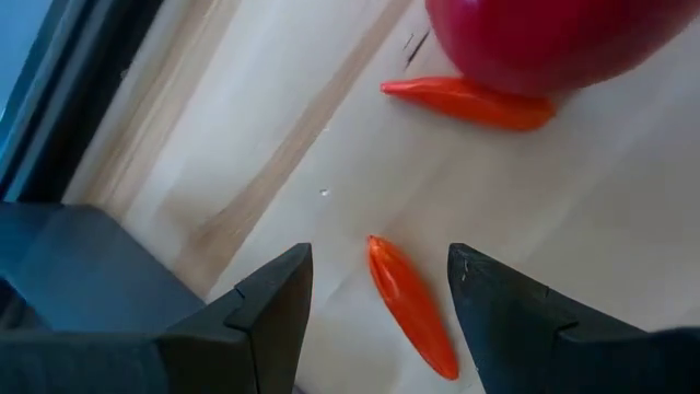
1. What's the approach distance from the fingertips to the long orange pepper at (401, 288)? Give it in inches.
0.4 inches
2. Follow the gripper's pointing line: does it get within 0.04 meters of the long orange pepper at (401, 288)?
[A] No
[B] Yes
[B]
